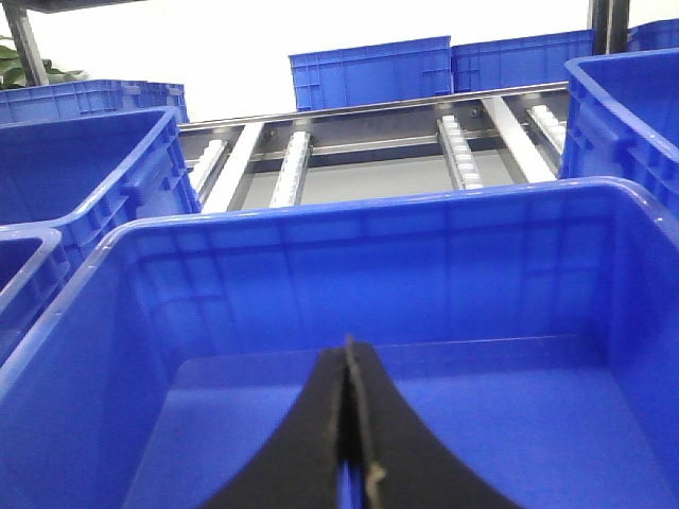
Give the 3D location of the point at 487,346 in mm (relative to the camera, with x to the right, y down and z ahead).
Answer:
(143, 98, 495)

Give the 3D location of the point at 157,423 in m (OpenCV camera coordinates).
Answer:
(-0.158, 0.160, 0.465)

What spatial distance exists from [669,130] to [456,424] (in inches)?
21.35

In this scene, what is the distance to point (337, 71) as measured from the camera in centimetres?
141.6

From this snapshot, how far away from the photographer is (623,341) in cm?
42.5

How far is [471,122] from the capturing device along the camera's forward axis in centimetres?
106.7

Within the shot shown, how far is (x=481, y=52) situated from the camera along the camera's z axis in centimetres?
168.2

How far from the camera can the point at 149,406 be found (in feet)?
1.501

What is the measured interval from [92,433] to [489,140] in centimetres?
82.7

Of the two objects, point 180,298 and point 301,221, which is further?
point 180,298

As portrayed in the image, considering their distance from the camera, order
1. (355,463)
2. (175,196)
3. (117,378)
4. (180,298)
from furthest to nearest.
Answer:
(175,196)
(180,298)
(117,378)
(355,463)

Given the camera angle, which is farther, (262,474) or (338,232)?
(338,232)

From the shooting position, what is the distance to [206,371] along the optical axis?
51.0cm

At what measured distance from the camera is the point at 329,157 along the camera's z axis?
1.072m

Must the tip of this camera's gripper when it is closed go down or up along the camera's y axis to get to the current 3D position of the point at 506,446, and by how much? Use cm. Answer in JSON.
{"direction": "down", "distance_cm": 12.6}

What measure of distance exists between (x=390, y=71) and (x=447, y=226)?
1071mm

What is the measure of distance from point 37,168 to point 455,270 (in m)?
0.649

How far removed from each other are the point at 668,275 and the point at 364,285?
229 mm

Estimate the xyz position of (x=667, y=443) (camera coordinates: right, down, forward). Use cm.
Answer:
(23.0, 14.0, 36.5)

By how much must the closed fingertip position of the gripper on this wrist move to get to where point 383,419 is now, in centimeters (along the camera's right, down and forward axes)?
(0.4, -0.4, -3.4)

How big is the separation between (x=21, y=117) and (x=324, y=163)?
96.9 centimetres

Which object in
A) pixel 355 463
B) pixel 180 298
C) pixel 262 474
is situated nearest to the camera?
pixel 262 474

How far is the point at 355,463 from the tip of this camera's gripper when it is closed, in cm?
2.3

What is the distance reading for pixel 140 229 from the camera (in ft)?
1.465

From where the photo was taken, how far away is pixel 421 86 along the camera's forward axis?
141.1 cm

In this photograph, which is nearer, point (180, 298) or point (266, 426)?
point (266, 426)

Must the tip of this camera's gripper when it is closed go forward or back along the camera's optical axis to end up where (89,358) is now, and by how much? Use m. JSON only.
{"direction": "forward", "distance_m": 0.264}
